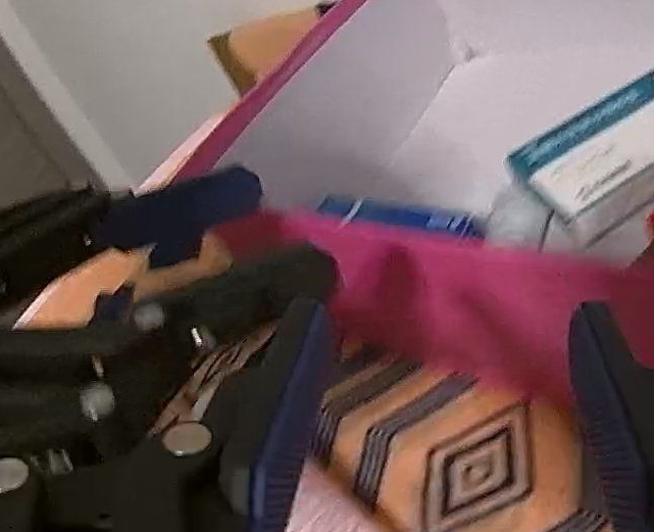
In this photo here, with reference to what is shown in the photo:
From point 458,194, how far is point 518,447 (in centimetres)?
16.4

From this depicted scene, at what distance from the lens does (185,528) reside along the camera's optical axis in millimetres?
72

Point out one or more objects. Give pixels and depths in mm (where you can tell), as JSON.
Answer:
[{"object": "teal-and-white carton", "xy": [625, 147], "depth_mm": 263}, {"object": "blue packet", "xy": [394, 216]}]

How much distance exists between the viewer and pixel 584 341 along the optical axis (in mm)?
102

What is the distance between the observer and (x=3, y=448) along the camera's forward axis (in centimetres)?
11.0

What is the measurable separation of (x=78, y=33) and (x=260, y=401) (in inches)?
46.28

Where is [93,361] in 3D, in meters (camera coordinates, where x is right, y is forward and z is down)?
(-0.051, 0.129, 0.022)

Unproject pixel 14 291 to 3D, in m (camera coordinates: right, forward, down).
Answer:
(-0.099, 0.182, 0.012)

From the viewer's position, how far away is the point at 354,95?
15.24 inches

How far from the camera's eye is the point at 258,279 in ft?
0.489

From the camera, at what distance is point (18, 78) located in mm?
1330

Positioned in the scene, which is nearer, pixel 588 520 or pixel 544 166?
pixel 588 520

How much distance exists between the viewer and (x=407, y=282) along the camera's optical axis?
0.214 m

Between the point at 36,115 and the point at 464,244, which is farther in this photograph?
the point at 36,115

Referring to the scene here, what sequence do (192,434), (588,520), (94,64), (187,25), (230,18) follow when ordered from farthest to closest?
(94,64) → (187,25) → (230,18) → (588,520) → (192,434)

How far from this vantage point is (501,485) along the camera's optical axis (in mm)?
227

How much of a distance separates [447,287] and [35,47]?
1.442 metres

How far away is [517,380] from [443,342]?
3.3 centimetres
